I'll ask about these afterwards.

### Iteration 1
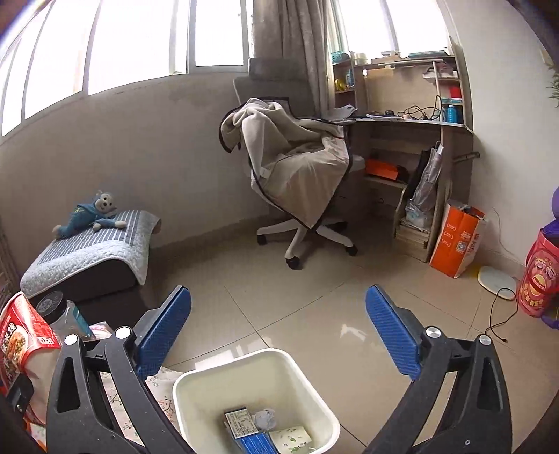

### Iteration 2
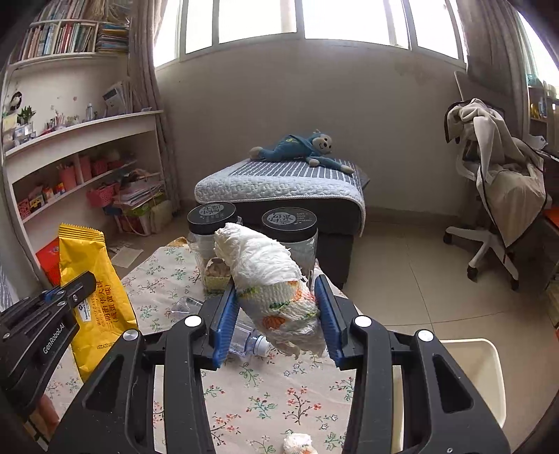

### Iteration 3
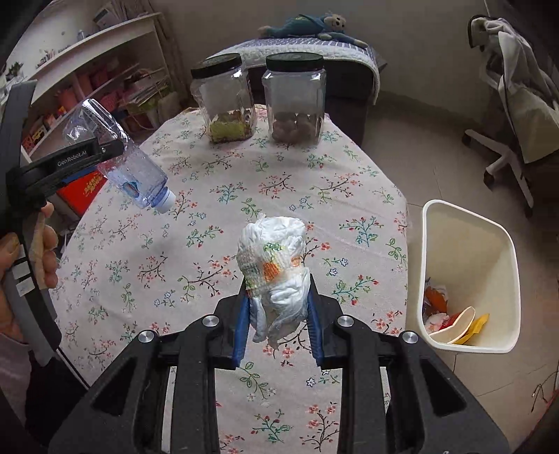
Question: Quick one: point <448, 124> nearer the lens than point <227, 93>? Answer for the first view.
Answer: Yes

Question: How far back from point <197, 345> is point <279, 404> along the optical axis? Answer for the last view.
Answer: 9.6 cm

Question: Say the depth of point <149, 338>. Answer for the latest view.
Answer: 6.2 cm

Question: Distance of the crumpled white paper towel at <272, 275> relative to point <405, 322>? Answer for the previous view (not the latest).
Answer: 71.1 cm

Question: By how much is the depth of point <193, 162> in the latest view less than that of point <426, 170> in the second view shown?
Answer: 64.4 cm

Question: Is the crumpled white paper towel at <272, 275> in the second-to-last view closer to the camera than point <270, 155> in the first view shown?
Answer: Yes

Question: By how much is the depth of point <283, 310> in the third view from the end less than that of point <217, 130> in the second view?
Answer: 36.5 cm

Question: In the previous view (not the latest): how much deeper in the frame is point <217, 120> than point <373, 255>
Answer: 19.0 cm

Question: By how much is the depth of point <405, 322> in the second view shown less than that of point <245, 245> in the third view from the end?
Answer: 67.6 cm

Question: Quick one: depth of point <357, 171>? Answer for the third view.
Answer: 32.1 cm

